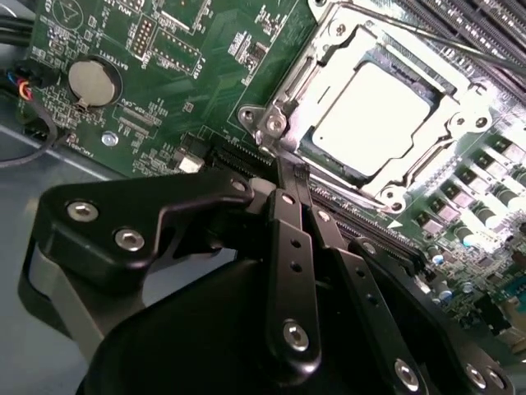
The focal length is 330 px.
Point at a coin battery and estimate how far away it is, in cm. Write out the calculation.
Location: (93, 83)
Endpoints: (71, 90), (118, 71)
Apparent span = sqrt((118 - 71)^2 + (90 - 71)^2) = 51 px
Real span: about 2.3 cm
Distance = focal length * real span / apparent span = 330 * 2.3 / 51 = 14.9 cm
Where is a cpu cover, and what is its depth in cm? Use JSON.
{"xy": [464, 111], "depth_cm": 14.4}
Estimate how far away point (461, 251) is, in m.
0.19
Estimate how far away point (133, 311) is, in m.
0.07
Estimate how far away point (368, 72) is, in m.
0.13
